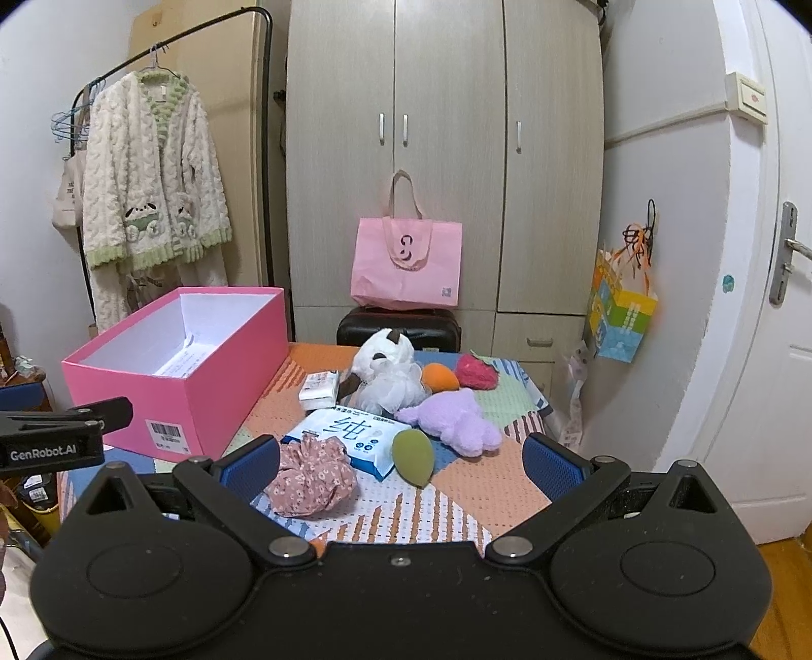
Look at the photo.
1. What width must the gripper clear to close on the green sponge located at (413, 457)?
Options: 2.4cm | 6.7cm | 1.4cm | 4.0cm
4.0cm
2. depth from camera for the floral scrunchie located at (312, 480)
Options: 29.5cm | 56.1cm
29.5cm
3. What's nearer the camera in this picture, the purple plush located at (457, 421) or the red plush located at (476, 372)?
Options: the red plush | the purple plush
the purple plush
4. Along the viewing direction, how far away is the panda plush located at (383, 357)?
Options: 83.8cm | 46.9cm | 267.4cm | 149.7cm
46.9cm
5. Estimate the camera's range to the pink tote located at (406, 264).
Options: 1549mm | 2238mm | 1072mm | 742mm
1072mm
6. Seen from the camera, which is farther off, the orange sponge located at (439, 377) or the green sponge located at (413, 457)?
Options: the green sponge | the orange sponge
the orange sponge
